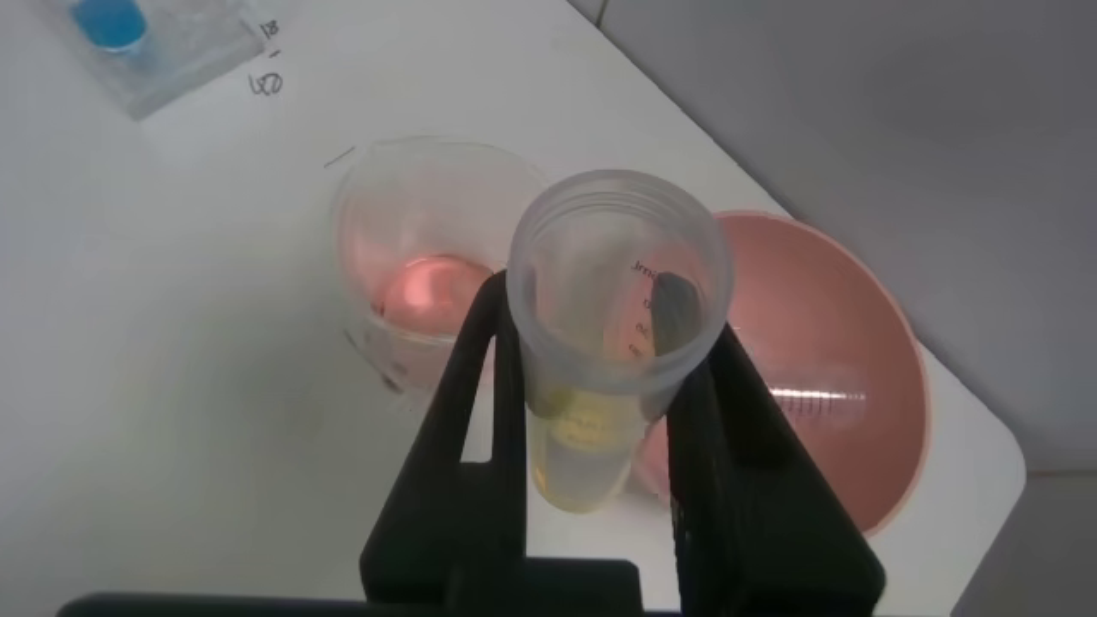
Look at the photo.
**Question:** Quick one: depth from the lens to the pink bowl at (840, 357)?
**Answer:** 28.0cm

